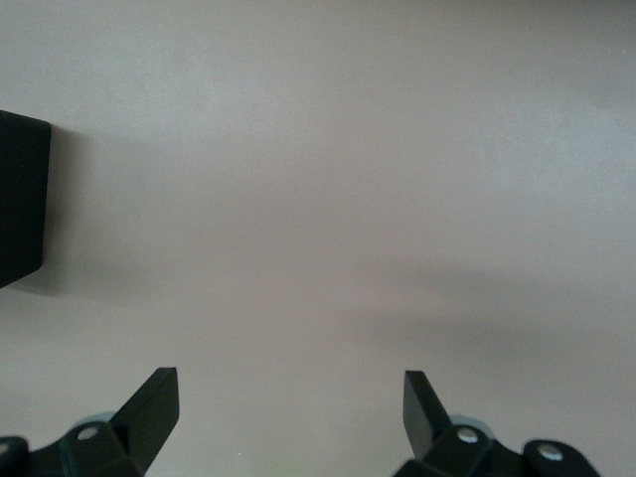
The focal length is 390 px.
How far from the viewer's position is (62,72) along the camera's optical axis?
528mm

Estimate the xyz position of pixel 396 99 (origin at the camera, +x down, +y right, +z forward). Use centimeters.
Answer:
(-19.1, 10.3, 52.3)

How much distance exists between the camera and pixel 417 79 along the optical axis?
518 mm

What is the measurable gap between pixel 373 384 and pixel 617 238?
1.375 feet

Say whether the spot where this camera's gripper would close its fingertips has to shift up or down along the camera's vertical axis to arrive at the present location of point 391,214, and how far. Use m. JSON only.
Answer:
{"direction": "up", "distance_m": 0.097}

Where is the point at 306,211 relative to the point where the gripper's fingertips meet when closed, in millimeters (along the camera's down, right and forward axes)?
(-101, -9, 392)

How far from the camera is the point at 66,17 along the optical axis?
1.690 feet

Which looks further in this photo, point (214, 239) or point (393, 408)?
point (393, 408)

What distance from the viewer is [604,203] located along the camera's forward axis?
0.541 m

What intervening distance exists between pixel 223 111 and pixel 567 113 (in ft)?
1.553

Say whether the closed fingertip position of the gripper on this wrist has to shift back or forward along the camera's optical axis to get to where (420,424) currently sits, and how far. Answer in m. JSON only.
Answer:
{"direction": "back", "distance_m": 0.040}

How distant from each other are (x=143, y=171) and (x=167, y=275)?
0.157m

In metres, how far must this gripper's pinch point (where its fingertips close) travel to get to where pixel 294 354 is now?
0.450

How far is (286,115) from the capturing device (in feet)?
1.743

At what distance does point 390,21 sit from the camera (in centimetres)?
50.5

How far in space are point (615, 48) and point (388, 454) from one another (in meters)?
0.678

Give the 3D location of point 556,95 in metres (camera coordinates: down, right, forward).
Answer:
(-0.196, 0.319, 0.516)

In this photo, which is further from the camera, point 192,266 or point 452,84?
point 192,266

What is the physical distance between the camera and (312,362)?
1.965 feet

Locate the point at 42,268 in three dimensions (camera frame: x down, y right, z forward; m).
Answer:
(0.044, -0.426, 0.583)

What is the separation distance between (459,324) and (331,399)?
0.233m

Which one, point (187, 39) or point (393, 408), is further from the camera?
point (393, 408)

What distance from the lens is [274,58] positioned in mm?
518

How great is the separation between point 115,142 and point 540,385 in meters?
0.735

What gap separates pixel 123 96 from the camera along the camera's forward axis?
0.532m
